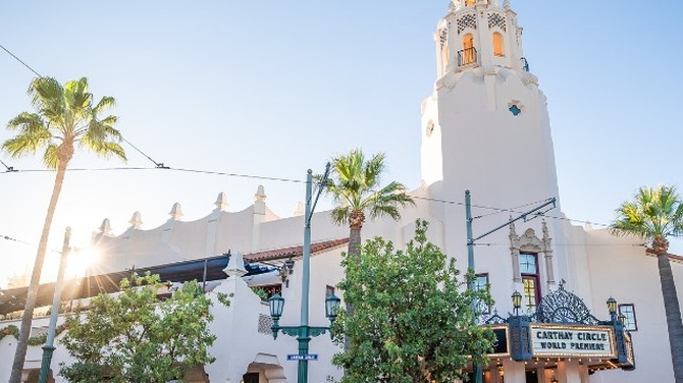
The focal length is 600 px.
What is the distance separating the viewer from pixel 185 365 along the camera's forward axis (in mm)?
19422

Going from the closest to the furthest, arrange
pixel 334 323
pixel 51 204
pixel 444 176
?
pixel 334 323 → pixel 51 204 → pixel 444 176

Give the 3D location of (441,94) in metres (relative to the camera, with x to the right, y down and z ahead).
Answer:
(5.51, -5.34, 33.03)

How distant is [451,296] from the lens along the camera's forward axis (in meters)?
17.3

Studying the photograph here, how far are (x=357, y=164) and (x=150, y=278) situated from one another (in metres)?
9.38

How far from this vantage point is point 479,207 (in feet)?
95.8

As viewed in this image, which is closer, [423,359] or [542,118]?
[423,359]

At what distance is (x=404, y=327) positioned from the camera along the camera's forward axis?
17.0 m

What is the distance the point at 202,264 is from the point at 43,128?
27.5ft

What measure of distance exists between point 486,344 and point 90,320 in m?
12.6

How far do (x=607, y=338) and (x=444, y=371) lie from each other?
33.8ft

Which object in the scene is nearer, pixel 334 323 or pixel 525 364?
pixel 334 323

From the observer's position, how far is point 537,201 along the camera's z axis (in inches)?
1173

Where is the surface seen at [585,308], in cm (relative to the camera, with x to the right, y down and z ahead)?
(994, 475, 2425)

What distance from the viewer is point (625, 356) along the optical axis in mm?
23867

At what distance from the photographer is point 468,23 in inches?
1374

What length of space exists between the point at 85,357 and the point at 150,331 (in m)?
2.35

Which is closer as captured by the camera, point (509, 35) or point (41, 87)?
point (41, 87)

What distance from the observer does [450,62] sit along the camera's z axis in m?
34.2

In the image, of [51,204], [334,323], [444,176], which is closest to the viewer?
[334,323]

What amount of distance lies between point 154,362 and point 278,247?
16.9m

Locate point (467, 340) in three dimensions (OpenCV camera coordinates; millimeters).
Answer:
(3616, 4289, 17140)

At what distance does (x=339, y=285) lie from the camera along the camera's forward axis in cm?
1837
